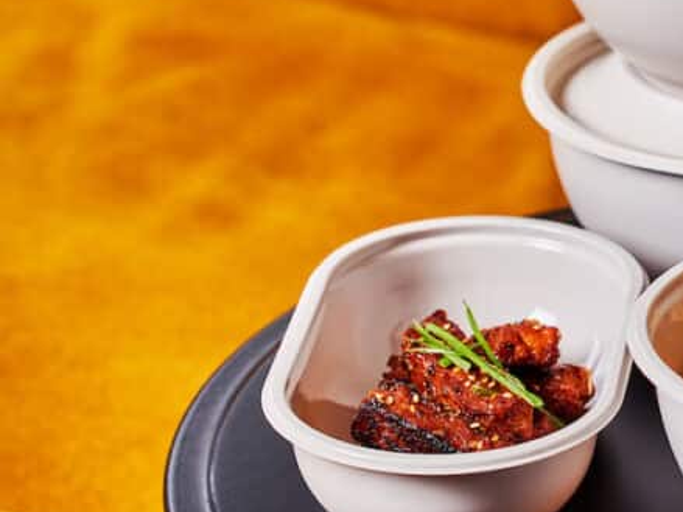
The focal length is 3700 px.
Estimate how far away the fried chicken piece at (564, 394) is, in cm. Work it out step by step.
Edges: (549, 367), (580, 418)
Real span ≈ 2.1 cm
Span in the image = √((580 - 549)² + (418 - 367)²) = 60 px
Depth = focal length · real span / span in the image = 3700 · 2.1 / 60 = 129.5 cm
